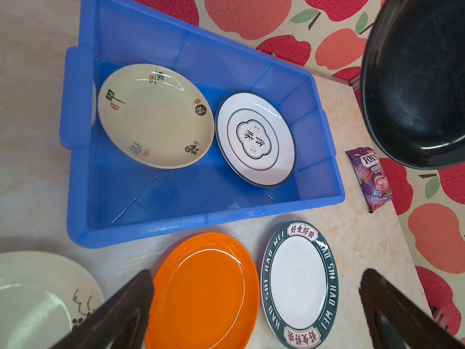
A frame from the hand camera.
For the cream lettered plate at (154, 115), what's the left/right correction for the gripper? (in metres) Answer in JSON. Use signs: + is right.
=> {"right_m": -0.143}
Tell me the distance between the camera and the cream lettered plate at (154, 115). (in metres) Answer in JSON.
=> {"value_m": 0.304}
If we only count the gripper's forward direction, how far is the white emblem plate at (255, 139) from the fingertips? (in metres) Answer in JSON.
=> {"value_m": 0.310}
